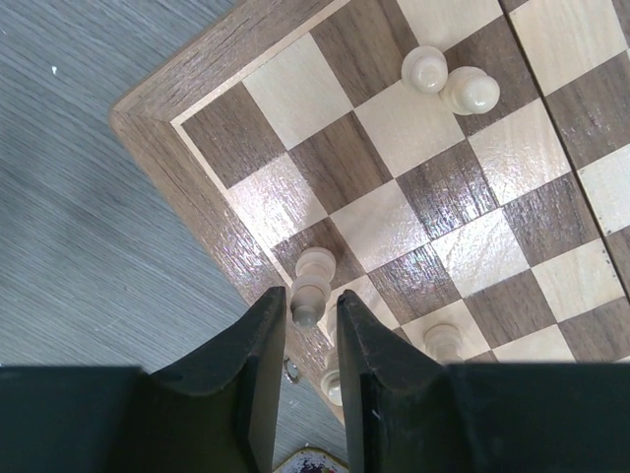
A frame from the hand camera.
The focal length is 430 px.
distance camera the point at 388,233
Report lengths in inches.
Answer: Depth: 6.9 inches.
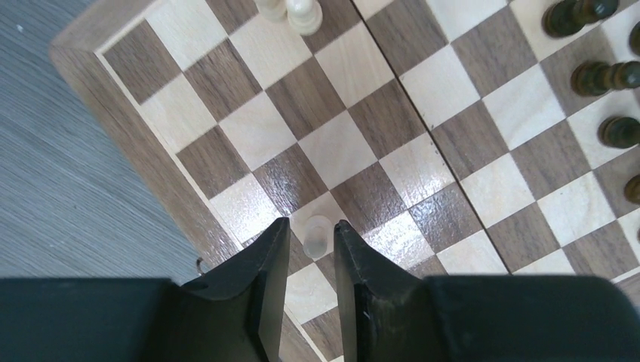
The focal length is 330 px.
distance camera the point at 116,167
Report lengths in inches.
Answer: Depth: 8.1 inches.
